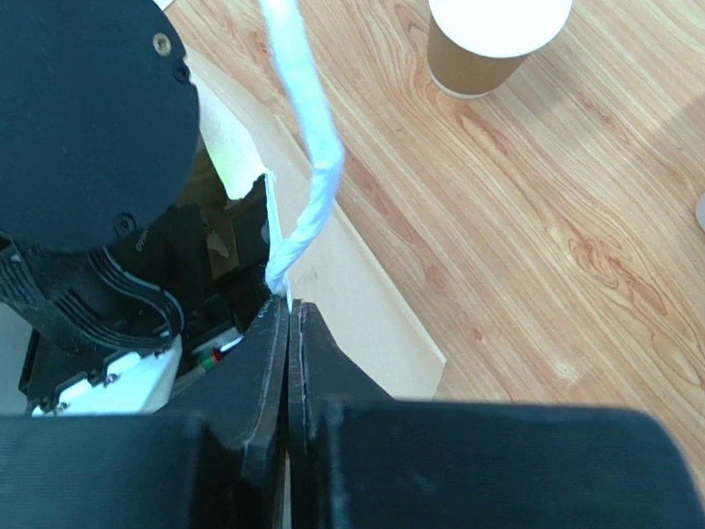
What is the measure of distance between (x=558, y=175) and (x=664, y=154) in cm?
8.2

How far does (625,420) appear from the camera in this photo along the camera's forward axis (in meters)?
0.036

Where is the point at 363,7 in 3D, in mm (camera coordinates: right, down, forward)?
(8, -210, 461)

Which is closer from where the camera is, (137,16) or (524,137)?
(137,16)

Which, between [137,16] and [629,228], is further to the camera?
[629,228]

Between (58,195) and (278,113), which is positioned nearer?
(58,195)

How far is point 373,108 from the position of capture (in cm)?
44.8

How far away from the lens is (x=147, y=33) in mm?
110

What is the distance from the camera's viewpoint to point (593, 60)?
18.18 inches

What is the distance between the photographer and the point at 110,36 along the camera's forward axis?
0.343ft

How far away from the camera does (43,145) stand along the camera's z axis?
0.098 m

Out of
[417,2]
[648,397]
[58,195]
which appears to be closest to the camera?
[58,195]

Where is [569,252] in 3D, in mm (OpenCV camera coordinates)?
(158, -9, 437)

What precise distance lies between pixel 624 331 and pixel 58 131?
419 millimetres

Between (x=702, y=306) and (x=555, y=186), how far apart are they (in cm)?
13.2

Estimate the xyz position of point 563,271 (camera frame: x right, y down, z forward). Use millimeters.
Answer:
(153, 5, 435)

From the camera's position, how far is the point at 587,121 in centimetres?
45.4

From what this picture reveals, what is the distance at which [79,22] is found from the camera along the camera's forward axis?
10.0cm

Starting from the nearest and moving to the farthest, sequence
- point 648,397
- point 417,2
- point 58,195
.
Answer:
point 58,195 < point 648,397 < point 417,2

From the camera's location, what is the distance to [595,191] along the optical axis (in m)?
0.445

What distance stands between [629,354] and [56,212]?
418 millimetres

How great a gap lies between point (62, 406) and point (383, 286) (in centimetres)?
26.8

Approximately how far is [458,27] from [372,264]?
16.8 centimetres
